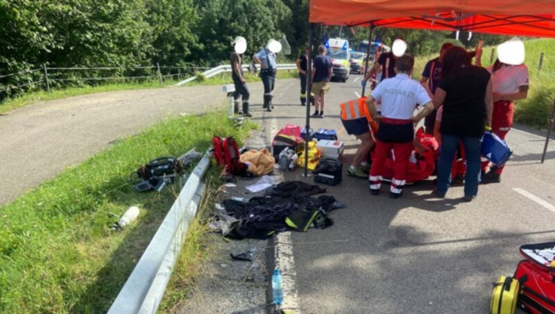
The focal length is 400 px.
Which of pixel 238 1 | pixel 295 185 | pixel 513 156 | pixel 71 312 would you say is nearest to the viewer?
pixel 71 312

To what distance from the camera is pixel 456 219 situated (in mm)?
4656

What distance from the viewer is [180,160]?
5.72 meters

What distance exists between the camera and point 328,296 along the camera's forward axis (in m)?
3.20

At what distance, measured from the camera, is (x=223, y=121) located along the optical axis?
8508 mm

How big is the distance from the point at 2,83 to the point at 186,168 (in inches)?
504

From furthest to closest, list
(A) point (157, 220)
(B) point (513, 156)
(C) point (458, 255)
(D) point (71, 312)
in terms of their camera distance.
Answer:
(B) point (513, 156) > (A) point (157, 220) > (C) point (458, 255) > (D) point (71, 312)

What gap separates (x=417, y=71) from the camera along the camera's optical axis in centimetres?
2156

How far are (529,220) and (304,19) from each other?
47278mm

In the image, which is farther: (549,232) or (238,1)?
(238,1)

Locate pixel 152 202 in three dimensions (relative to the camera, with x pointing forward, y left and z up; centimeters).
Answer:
(502, 156, -56)

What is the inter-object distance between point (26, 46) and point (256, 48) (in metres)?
27.2

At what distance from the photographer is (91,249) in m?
3.77

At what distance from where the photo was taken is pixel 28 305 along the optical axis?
9.84 ft

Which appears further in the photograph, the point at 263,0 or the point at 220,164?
the point at 263,0

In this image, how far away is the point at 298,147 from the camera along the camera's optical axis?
6648 mm

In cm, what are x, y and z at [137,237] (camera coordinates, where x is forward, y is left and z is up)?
(414, 144, -82)

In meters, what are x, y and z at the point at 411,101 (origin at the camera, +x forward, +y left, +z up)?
(4.88, -1.62, 0.68)

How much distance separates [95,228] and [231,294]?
1906 millimetres

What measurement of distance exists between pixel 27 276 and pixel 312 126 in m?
7.10

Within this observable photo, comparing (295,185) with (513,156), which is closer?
(295,185)

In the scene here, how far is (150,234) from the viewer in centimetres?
421

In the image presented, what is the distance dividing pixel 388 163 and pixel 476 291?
2507 mm
